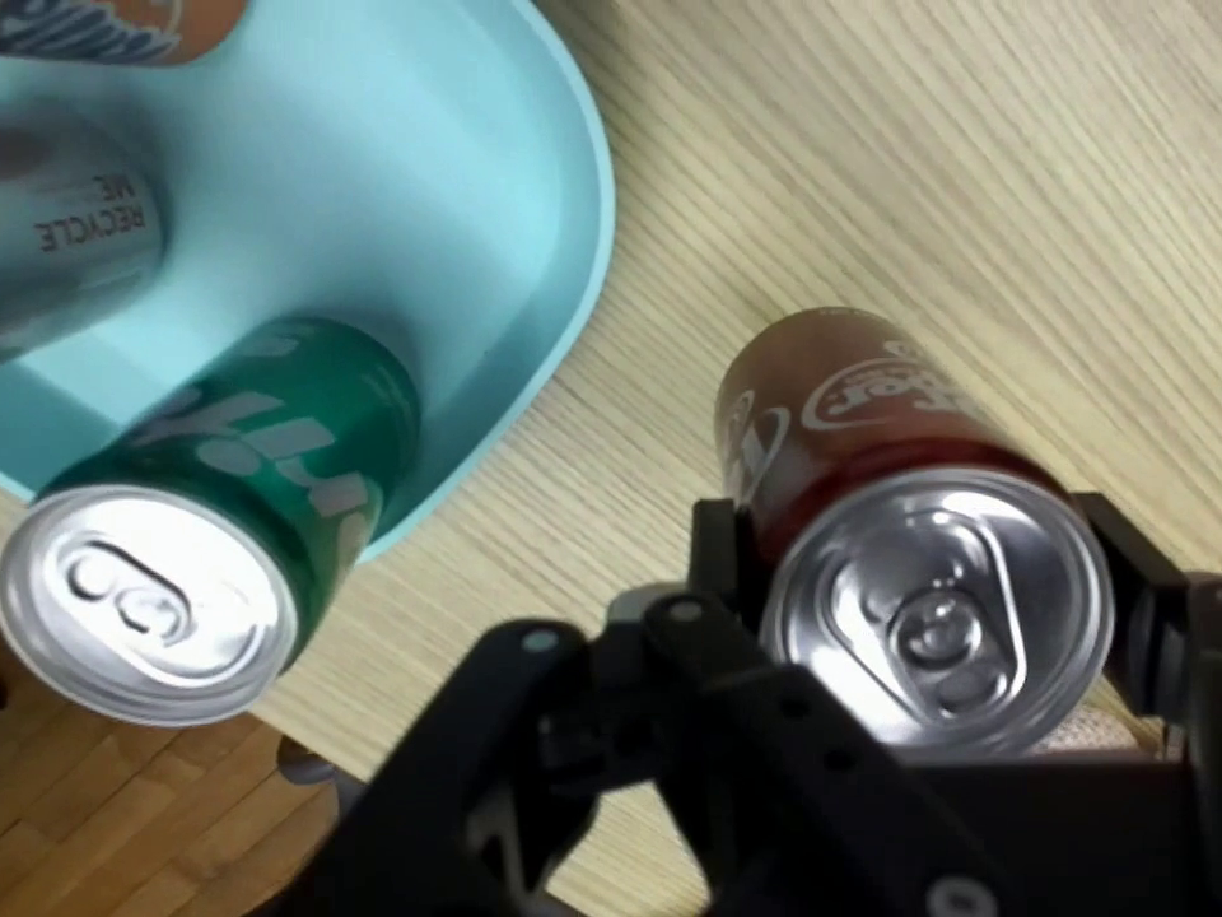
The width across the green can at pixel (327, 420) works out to 5.3 cm.
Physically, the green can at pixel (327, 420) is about 11.7 cm in length.
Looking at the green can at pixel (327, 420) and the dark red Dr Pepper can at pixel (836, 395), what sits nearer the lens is the dark red Dr Pepper can.
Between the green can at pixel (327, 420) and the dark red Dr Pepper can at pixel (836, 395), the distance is 12.8 cm.
